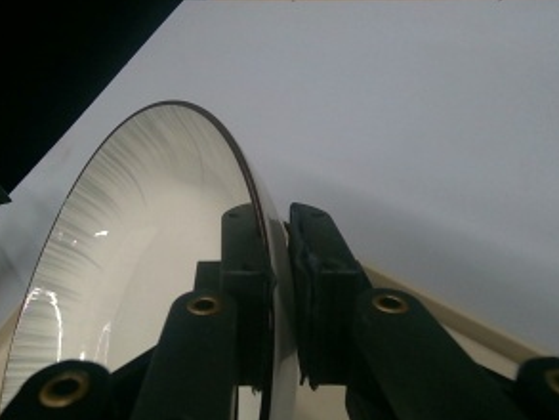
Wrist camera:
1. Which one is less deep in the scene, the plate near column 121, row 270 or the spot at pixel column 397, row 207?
The plate near column 121, row 270 sits closer.
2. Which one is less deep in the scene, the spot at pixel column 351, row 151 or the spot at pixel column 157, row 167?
The spot at pixel column 157, row 167 sits closer.
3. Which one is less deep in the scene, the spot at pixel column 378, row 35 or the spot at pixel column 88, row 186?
The spot at pixel column 88, row 186 sits closer.
